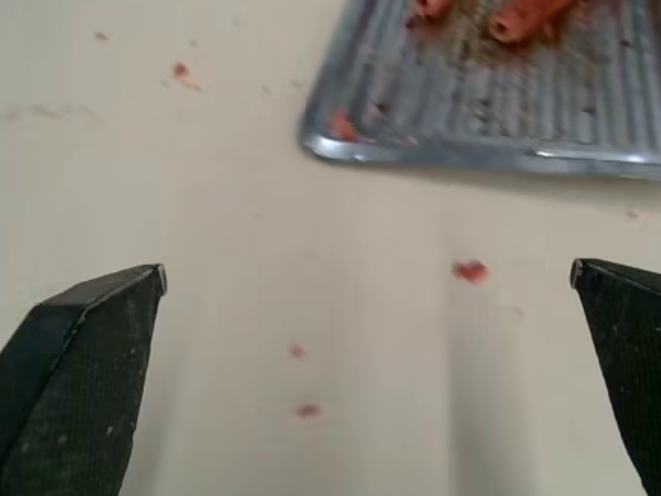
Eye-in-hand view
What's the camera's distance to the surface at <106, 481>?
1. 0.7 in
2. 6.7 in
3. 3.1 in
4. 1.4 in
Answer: 3.
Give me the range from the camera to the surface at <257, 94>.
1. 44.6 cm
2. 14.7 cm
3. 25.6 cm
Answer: 3.
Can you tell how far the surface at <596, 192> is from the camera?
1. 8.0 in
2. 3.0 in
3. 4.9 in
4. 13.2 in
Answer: 1.
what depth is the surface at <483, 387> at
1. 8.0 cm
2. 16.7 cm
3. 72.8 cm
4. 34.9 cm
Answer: 2.
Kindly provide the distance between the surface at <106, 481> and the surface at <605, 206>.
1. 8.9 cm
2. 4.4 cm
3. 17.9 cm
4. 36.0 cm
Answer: 3.
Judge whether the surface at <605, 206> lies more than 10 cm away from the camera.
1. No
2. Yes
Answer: 2.
